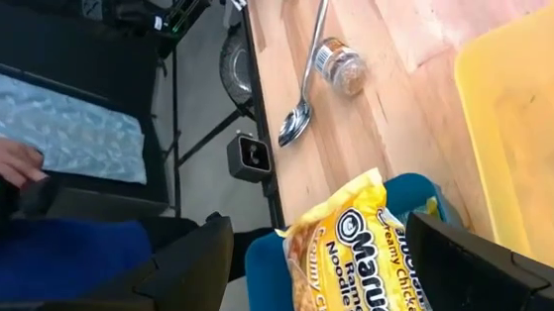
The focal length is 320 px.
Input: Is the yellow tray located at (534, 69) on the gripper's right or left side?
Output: Right
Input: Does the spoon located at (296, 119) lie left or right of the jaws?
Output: Left
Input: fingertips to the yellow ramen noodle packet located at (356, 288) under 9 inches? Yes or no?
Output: Yes
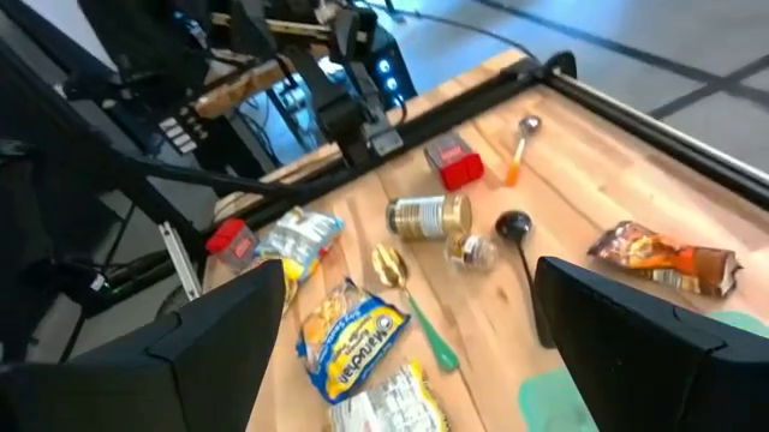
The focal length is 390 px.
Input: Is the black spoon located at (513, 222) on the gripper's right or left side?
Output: Right
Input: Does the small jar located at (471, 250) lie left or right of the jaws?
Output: Right
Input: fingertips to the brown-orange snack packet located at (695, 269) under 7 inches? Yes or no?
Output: No
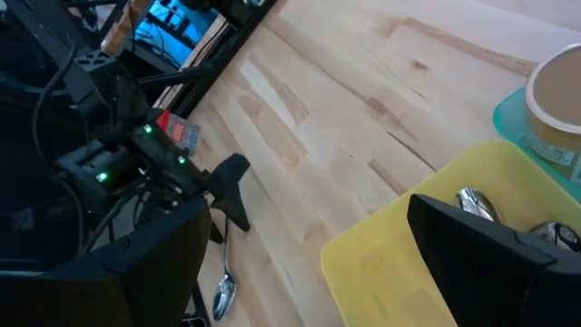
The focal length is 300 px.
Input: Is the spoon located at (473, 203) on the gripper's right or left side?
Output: Right
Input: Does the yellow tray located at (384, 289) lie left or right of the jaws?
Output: Right
